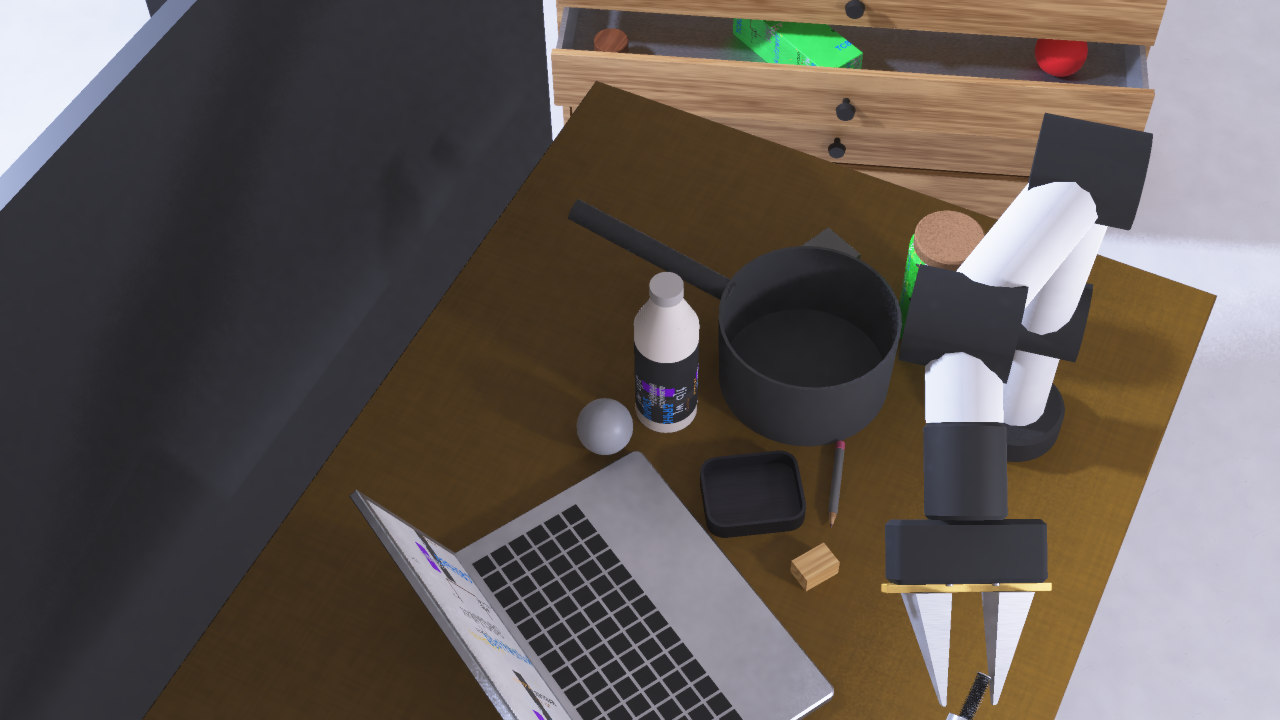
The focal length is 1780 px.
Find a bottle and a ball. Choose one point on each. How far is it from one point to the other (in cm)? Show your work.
Bottle: at (666, 357), depth ≈ 159.5 cm
Ball: at (604, 426), depth ≈ 163.8 cm
Difference across the image ≈ 8.5 cm
Depth difference = 163.8 - 159.5 = 4.3 cm
Straight-line distance = √(difference across the image² + depth difference²) = √(8.5² + 4.3²) = 9.5 cm
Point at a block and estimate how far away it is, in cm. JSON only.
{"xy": [814, 566], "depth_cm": 158.2}
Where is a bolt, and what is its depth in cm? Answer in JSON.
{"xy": [972, 698], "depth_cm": 123.5}
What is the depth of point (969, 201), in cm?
282.6
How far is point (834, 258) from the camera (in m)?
1.706
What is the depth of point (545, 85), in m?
2.027
